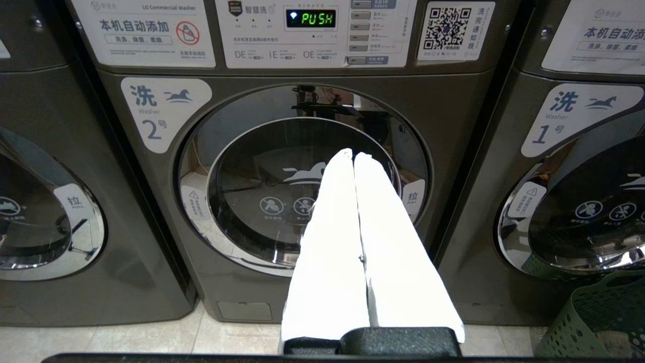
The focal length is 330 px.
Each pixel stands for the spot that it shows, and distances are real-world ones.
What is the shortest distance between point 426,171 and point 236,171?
1.293 ft

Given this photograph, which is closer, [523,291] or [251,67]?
[251,67]

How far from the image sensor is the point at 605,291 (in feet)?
2.985

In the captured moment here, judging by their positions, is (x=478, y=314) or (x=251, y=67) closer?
(x=251, y=67)

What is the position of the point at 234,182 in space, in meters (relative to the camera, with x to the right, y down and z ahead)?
(-0.187, -0.005, 0.701)

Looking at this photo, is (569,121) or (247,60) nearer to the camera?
(247,60)

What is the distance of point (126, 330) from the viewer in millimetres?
1085

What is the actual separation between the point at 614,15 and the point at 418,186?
40.6 cm

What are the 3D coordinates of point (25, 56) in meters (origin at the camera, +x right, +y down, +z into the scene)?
(-0.466, -0.201, 0.517)

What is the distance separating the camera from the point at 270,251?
84.5cm

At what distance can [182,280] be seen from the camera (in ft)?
3.313

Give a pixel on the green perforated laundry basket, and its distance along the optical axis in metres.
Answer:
(594,318), 1.006 metres

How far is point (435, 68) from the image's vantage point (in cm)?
54.0

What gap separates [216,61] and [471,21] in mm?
391

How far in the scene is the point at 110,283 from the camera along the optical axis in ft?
3.073

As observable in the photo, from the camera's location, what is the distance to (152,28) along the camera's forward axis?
475 millimetres

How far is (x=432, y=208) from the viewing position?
77.6cm

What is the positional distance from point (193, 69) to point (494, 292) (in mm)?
973
